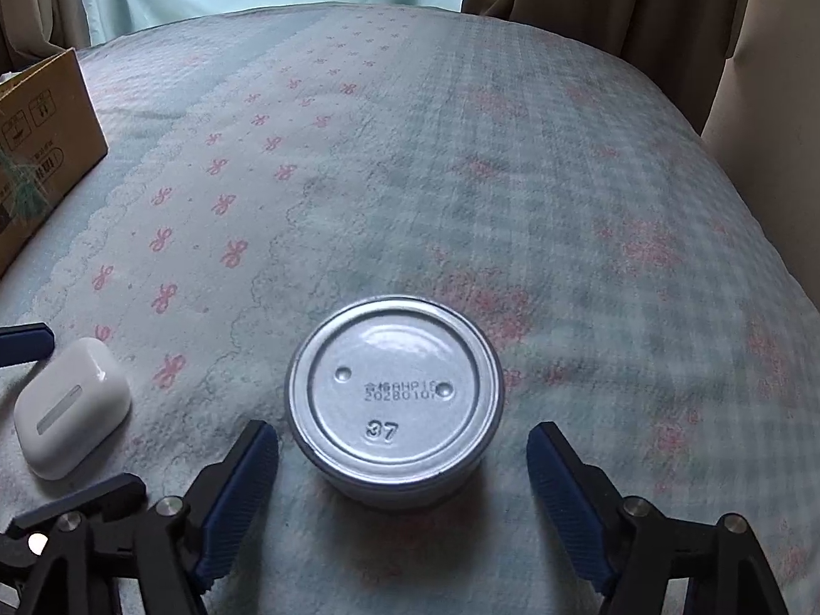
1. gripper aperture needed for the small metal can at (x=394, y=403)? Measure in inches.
2.0 inches, roughly.
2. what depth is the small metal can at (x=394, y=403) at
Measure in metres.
Estimated at 0.086 metres.
